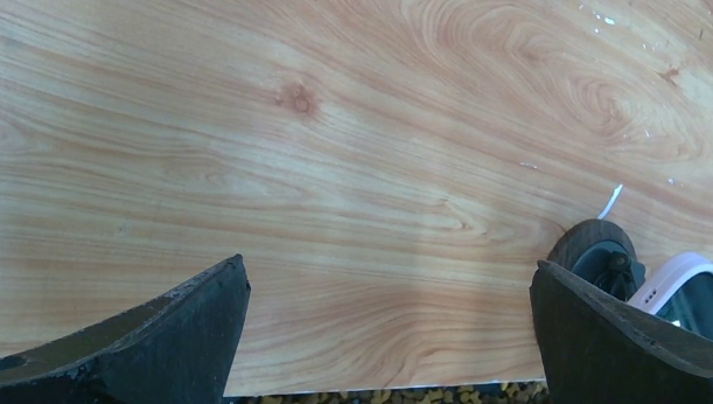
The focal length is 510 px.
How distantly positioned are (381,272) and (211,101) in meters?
0.10

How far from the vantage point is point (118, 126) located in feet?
0.54

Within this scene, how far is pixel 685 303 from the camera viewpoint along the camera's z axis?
0.19 meters

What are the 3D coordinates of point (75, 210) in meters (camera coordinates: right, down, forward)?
(-0.087, 0.003, 0.161)

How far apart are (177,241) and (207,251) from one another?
0.035 feet

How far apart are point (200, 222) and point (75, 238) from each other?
0.04m

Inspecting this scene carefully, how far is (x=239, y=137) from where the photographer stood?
7.24 inches

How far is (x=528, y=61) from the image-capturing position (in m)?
0.25

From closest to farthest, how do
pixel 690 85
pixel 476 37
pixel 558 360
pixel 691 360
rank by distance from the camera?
pixel 691 360 → pixel 558 360 → pixel 476 37 → pixel 690 85

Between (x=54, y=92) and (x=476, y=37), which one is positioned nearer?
(x=54, y=92)

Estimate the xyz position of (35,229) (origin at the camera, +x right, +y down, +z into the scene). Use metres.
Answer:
(-0.096, 0.008, 0.157)

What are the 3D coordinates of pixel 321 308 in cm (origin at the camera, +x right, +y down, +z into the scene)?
(-1.4, 4.4, 20.7)

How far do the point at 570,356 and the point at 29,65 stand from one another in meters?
0.17

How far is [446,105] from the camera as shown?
228 millimetres

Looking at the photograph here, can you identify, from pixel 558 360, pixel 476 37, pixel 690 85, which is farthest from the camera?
pixel 690 85

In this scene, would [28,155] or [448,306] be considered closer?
[28,155]

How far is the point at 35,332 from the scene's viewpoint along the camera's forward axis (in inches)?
6.28

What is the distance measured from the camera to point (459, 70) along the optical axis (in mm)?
229

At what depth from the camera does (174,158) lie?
174 mm

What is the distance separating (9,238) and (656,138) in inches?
13.48

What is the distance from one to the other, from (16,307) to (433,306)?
161 mm

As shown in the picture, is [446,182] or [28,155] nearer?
[28,155]

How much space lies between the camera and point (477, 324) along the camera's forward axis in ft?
0.83
